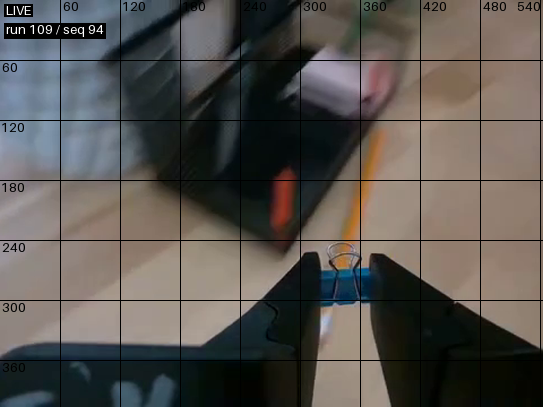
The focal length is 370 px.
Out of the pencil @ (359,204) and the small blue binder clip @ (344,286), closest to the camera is the small blue binder clip.
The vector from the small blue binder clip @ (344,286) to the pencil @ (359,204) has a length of 0.164 m.
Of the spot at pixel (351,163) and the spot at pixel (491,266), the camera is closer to the spot at pixel (491,266).
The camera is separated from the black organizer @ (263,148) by 0.262 m.
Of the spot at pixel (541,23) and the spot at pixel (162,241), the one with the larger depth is the spot at pixel (541,23).
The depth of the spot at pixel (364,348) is 0.202 m.
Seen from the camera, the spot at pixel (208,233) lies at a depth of 0.241 m.
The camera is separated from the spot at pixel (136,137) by 0.236 m.
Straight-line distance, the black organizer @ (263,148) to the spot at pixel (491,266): 0.176 m.
